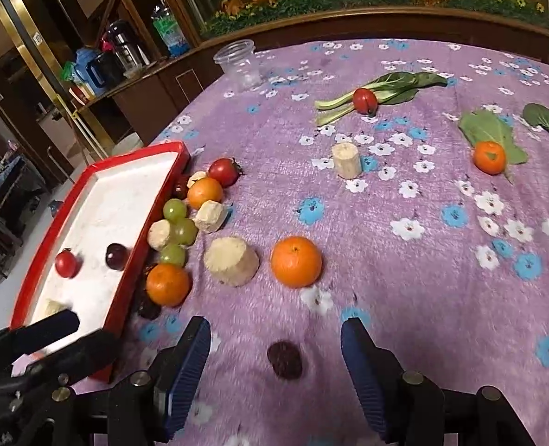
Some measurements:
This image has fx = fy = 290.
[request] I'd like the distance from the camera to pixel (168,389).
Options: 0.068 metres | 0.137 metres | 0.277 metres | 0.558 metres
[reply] 0.068 metres
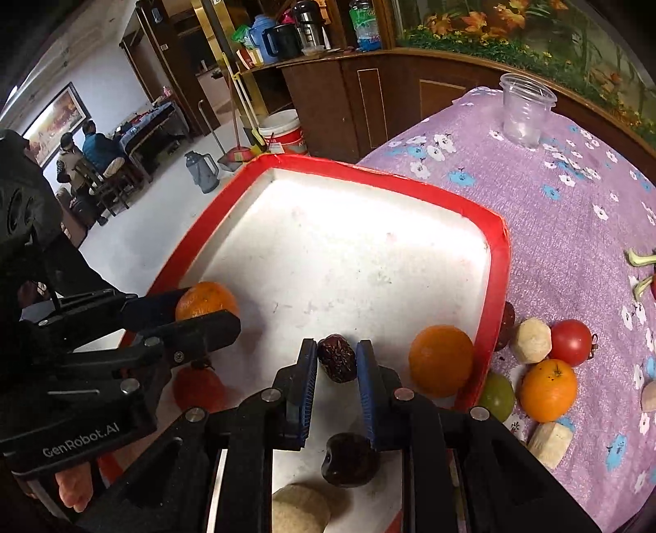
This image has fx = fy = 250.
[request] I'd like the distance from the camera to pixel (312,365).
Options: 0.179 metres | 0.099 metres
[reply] 0.099 metres
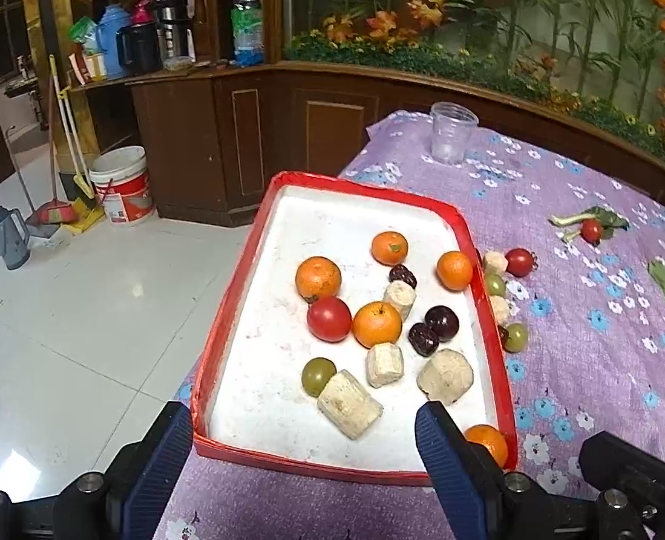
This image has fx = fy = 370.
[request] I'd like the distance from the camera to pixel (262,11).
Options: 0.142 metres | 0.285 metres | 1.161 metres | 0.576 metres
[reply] 1.161 metres
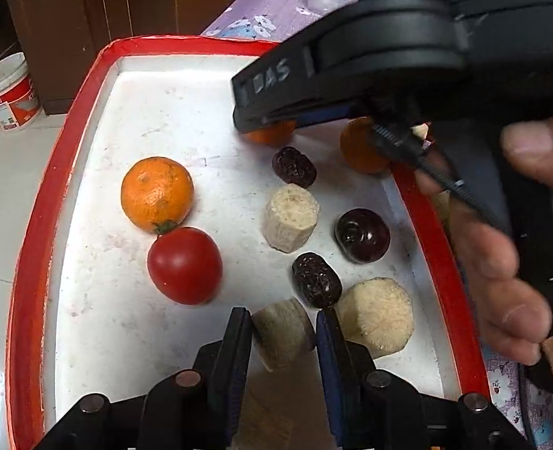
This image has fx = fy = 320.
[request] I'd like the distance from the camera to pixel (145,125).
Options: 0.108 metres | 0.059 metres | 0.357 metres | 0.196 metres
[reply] 0.196 metres
